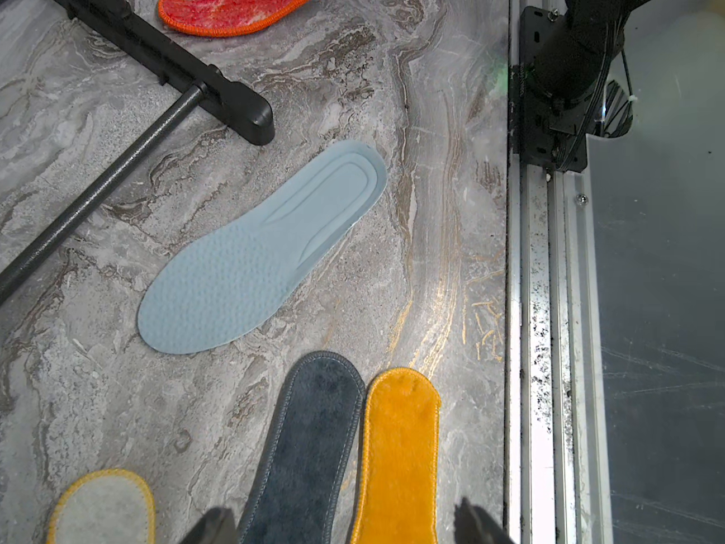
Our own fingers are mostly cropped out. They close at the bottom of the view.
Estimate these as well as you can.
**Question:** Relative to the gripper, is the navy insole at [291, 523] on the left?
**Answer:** Yes

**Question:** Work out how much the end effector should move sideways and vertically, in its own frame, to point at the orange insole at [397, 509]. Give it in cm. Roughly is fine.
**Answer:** right by 4 / down by 15

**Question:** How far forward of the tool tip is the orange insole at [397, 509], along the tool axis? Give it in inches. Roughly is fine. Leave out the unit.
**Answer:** 5

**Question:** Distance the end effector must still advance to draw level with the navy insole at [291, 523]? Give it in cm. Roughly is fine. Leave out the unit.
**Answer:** 11

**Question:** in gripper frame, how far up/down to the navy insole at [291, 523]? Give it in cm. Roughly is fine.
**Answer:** down by 15

